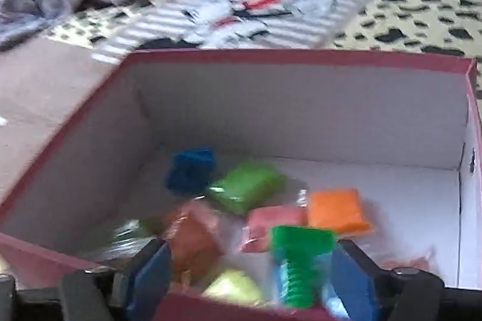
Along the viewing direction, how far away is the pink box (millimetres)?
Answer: 328 millimetres
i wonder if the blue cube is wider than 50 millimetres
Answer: no
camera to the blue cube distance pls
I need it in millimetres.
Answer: 358 millimetres
